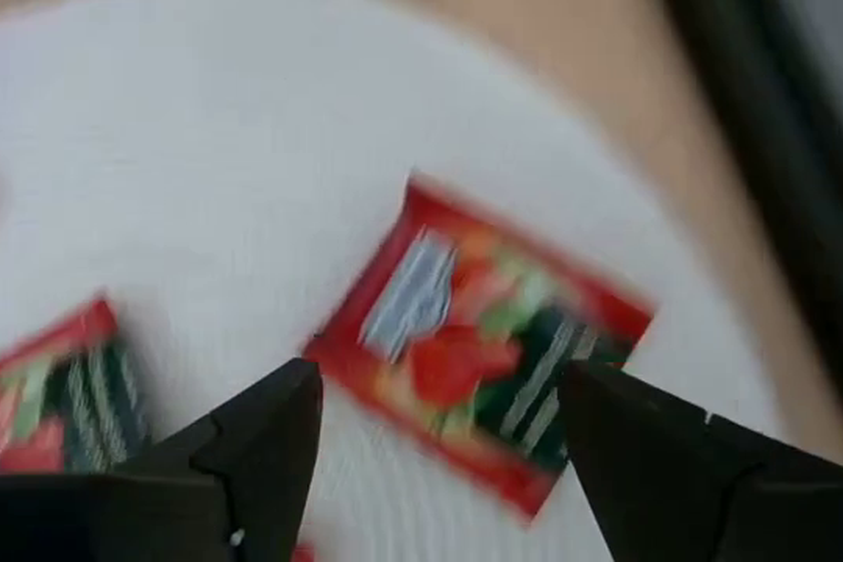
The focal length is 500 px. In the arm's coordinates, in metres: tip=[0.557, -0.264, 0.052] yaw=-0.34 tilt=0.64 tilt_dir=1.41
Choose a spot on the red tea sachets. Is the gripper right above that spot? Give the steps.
Red tea sachets: pixel (475, 362)
Where the gripper would land: (442, 381)
Offset right in the image ≈ 0.009 m
Offset up in the image ≈ 0.005 m
Image right, in the arm's axes = (cos(yaw), sin(yaw)) = (cos(-0.34), sin(-0.34)) = (0.943, -0.333)
Image up, in the arm's axes = (-sin(yaw), cos(yaw)) = (0.333, 0.943)
Move = offset right × image right + offset up × image up = 0.009 × (0.943, -0.333) + 0.005 × (0.333, 0.943) = (0.010, 0.002) m
Target = tip + move = (0.557, -0.264) + (0.010, 0.002) = (0.567, -0.262) m
Distance to move = √(0.010² + 0.002²) = 0.010 m
Lined up (within 0.02 m)? 0.010 < 0.02, so yes
